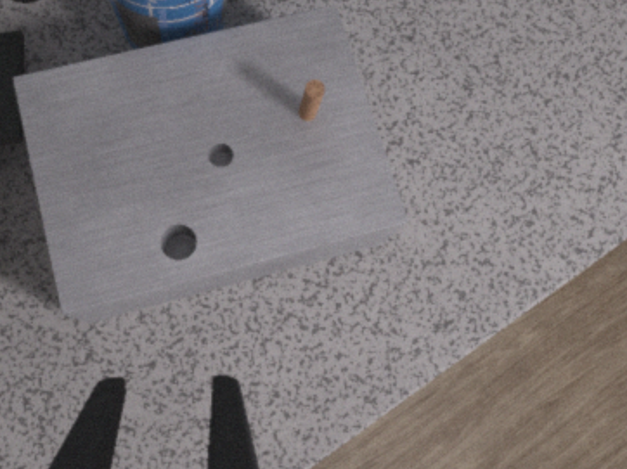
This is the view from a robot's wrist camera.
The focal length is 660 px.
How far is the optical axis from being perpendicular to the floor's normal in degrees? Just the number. 76
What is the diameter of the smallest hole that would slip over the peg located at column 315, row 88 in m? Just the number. 0.01
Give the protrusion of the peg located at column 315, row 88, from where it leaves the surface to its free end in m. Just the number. 0.03
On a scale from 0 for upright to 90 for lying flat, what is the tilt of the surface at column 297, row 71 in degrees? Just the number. 90
